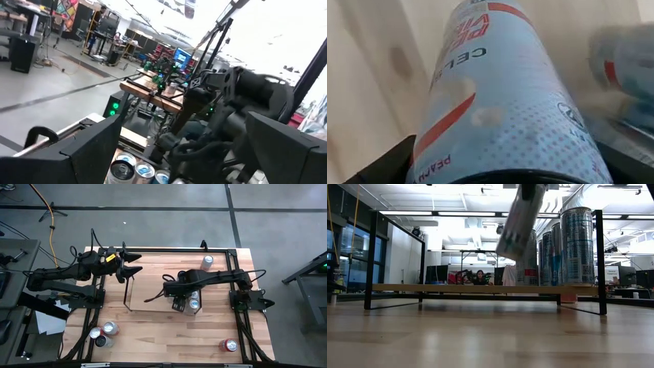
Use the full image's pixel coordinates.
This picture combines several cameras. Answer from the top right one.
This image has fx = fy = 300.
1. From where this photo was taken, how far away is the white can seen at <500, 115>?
Approx. 3.0 in.
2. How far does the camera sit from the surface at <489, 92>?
Approx. 3.4 in.
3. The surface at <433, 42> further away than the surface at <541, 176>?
Yes.
